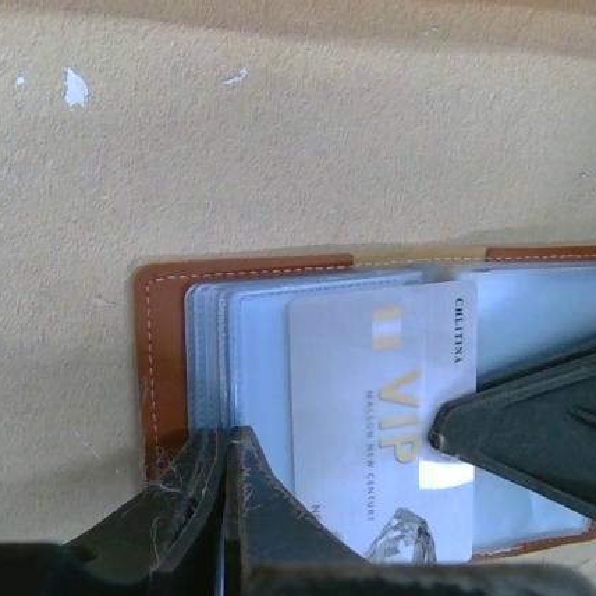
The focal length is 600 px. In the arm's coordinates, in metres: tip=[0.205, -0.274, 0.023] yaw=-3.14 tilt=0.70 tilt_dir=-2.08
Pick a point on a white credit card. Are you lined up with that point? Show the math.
White credit card: pixel (382, 341)
Spot straight below the gripper: (210, 423)
Gap right in the image ≈ 0.042 m
Gap up in the image ≈ 0.022 m
Image right, in the arm's axes = (cos(yaw), sin(yaw)) = (cos(-3.14), sin(-3.14)) = (-1.000, -0.002)
Image up, in the arm's axes = (-sin(yaw), cos(yaw)) = (0.002, -1.000)
Move = gap right * image right + gap up * image up = 0.042 * (-1.000, -0.002) + 0.022 * (0.002, -1.000) = (-0.042, -0.022) m
New position = tip + move = (0.205, -0.274) + (-0.042, -0.022) = (0.163, -0.296) m
Distance to move = sqrt((-0.042)^2 + (-0.022)^2) = 0.047 m
Lined up (within 0.02 m)? 0.047 >= 0.02, so no
